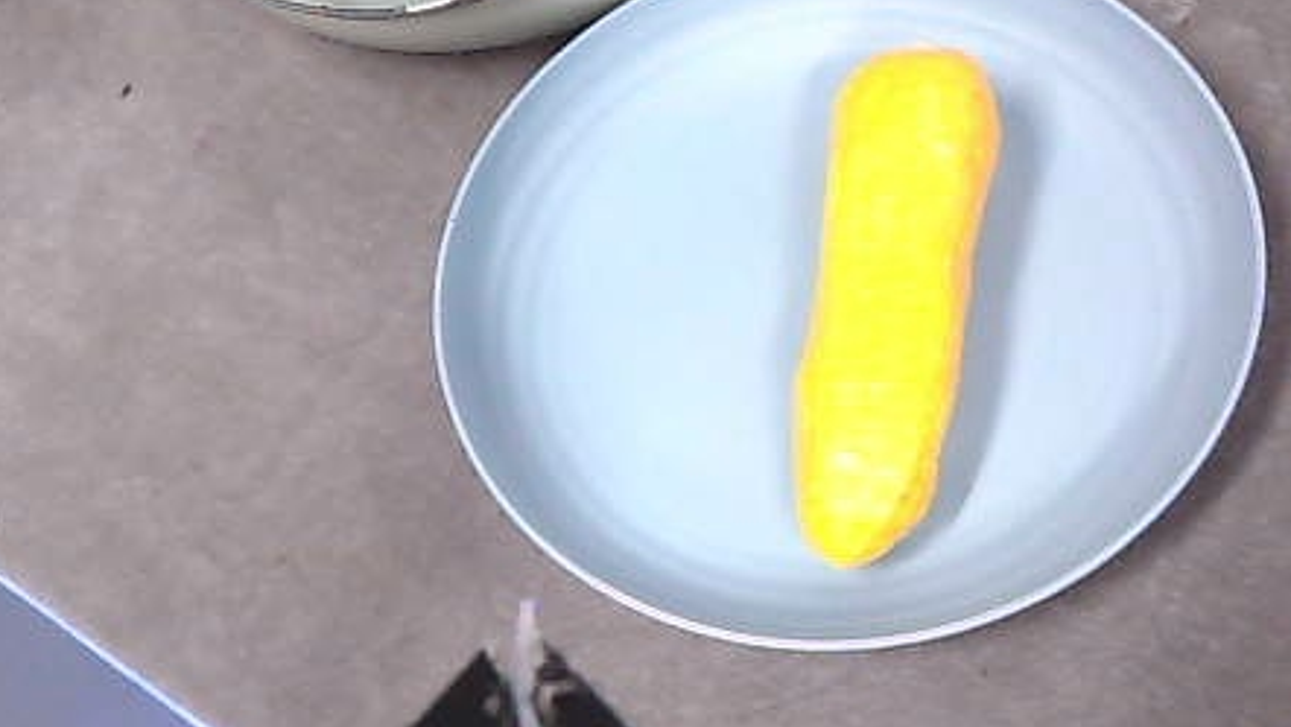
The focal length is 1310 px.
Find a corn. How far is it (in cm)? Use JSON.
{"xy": [895, 305], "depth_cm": 30.3}
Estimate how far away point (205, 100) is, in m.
0.439
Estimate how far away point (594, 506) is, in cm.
33.4
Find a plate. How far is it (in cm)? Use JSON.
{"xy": [585, 284], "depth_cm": 36.1}
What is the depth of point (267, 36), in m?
0.442
